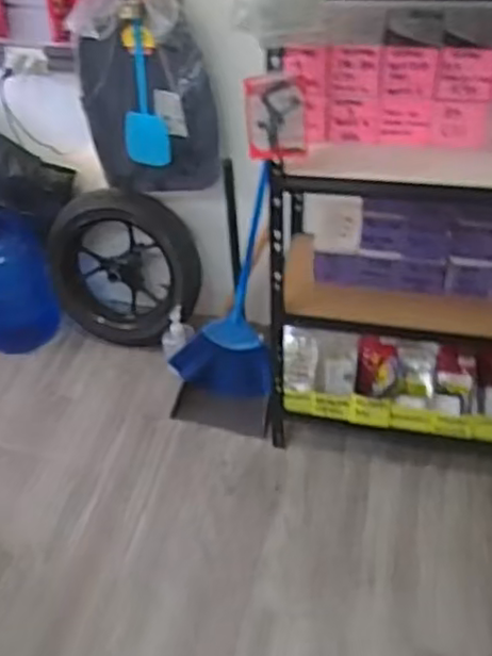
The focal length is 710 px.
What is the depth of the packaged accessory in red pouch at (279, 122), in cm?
123.2
